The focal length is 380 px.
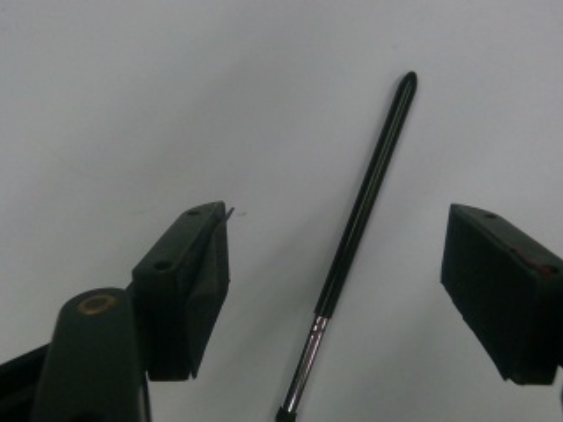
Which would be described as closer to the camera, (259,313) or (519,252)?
(519,252)

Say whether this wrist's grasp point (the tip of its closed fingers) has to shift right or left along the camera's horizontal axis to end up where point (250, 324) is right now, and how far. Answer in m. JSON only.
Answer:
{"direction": "left", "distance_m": 0.028}

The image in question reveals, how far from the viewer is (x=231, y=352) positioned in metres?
0.159

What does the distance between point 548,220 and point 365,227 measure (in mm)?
73

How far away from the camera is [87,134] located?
0.540ft

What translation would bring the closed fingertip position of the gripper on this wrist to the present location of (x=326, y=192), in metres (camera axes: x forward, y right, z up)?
(0.042, 0.003, 0.015)

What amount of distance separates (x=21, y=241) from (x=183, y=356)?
0.133 meters

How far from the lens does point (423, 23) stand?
5.93 inches

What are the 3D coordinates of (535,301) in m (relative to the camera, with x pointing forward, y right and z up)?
(0.066, 0.046, -0.016)

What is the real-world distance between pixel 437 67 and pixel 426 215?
0.060 metres

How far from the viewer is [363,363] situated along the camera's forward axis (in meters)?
0.154

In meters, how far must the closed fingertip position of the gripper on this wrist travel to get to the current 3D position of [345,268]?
0.043

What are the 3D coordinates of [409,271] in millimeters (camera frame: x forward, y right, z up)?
(152, 52, -25)

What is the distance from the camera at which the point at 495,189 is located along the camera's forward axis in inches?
5.85

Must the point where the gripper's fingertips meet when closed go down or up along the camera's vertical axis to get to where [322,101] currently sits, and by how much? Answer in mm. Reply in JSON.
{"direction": "up", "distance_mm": 52}

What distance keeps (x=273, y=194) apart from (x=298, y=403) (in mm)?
86

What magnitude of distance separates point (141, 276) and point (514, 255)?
71 millimetres

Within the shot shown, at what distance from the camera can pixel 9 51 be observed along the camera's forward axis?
168mm

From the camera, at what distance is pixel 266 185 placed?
15.7 centimetres

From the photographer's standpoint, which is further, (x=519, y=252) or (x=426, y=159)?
(x=426, y=159)

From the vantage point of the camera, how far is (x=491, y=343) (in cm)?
7.9

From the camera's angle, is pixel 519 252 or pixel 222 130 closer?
pixel 519 252

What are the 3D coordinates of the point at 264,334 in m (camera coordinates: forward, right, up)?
(0.158, -0.007, -0.051)

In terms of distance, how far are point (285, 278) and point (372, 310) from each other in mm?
37

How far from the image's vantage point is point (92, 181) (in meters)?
0.164
